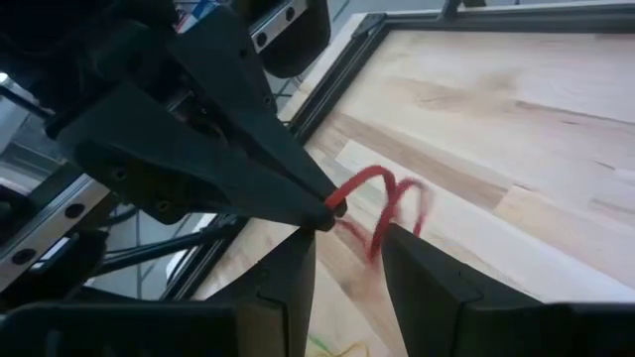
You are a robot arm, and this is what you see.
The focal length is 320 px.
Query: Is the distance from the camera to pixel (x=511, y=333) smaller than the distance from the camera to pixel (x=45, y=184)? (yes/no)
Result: Yes
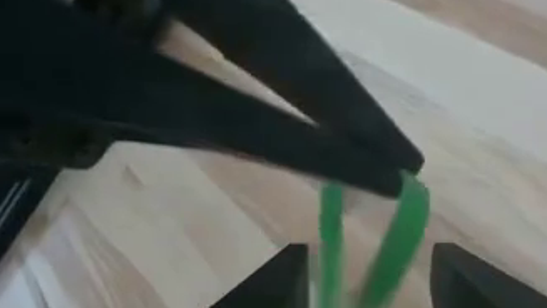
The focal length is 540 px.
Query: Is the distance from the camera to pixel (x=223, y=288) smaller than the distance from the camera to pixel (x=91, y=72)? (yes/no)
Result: No
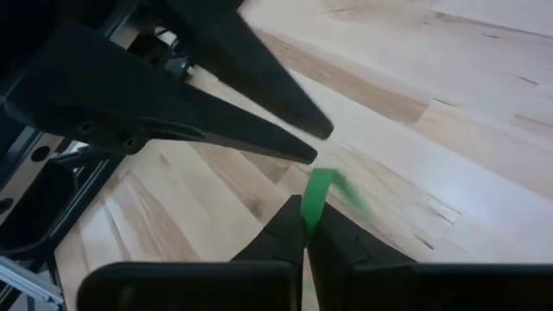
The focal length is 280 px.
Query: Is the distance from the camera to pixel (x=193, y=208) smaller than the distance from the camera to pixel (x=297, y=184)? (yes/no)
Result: No
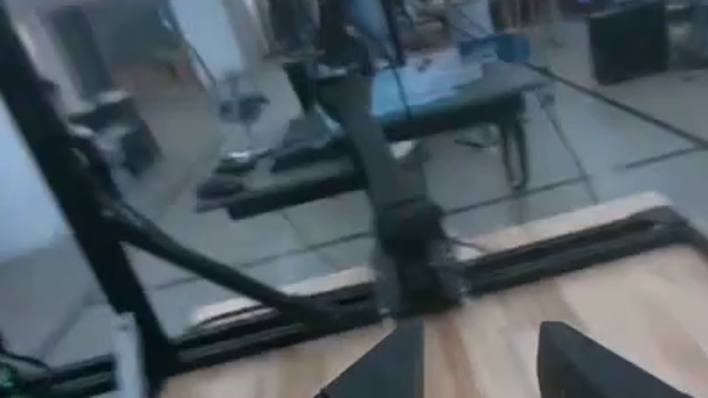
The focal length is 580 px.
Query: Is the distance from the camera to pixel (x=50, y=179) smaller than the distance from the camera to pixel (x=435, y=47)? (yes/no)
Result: Yes
